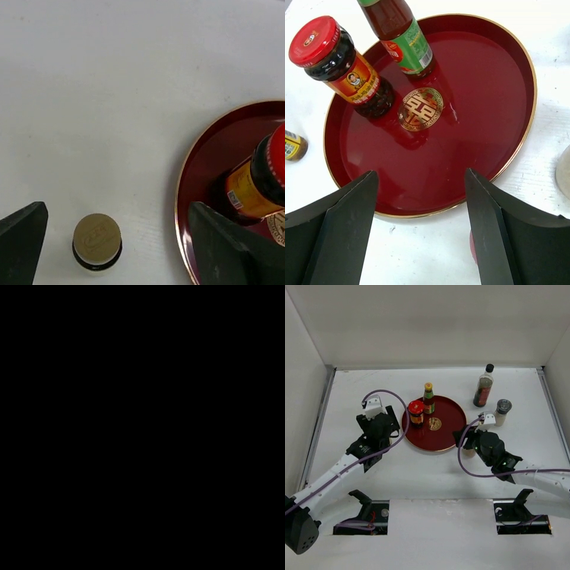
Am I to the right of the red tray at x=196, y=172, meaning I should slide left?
No.
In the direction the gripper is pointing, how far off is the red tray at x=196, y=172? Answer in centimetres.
~14.4 centimetres.
